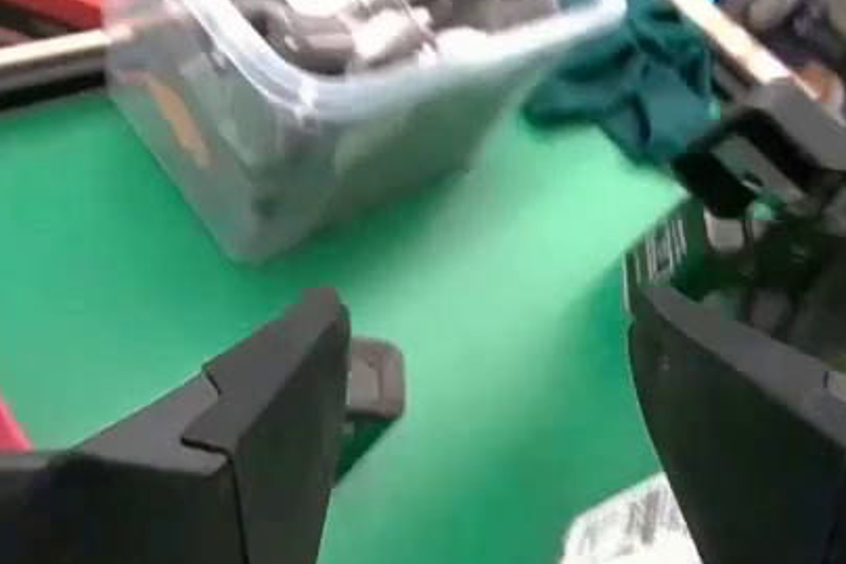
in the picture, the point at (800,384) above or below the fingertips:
Below
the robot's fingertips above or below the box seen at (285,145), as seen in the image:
Below
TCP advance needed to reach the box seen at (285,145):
18 cm
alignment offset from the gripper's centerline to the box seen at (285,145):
Left by 7 cm, down by 2 cm
